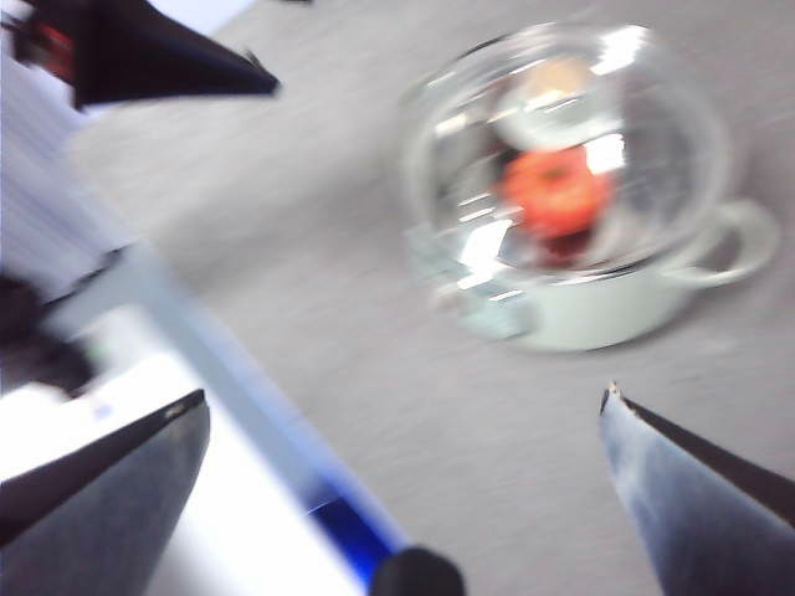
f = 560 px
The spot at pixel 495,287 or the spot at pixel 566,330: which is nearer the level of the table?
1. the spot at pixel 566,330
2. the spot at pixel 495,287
1

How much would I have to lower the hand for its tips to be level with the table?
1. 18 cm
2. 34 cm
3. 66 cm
2

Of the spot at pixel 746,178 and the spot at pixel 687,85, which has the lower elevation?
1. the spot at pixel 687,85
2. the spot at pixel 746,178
2

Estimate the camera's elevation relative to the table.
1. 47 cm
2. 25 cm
1

